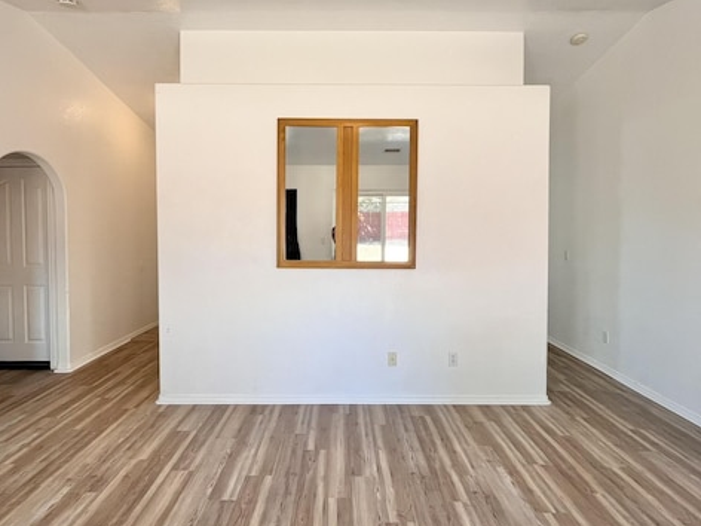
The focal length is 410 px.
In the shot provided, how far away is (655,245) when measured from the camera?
3.33 metres

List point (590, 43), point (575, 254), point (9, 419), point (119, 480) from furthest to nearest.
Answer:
point (575, 254) > point (590, 43) > point (9, 419) > point (119, 480)

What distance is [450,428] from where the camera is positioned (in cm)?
298

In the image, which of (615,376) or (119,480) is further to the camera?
(615,376)

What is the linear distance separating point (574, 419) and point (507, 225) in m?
1.50

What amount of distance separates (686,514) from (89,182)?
5.19 meters

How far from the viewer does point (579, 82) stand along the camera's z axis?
4108mm

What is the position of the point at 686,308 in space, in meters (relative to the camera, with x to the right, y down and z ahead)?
(2.45, 0.32, 3.08)

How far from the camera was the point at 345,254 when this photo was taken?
3311 mm

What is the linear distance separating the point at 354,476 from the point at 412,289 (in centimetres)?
144

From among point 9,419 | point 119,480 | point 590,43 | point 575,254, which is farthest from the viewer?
point 575,254

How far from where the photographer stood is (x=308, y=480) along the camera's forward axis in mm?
2362

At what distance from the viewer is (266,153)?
3.20m

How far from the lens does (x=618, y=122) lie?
365cm

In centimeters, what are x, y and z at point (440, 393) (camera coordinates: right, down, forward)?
(72, 103, 340)

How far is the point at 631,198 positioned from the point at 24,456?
4.81 meters

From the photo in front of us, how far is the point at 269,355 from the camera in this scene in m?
3.36

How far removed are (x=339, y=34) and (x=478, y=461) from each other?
3207 millimetres

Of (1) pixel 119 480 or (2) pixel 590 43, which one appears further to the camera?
(2) pixel 590 43

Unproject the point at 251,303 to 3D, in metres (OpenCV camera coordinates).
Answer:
(-0.79, 0.32, 3.32)

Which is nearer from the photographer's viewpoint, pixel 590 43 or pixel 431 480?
pixel 431 480

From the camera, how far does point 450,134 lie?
10.5ft

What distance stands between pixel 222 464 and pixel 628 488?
2266 millimetres
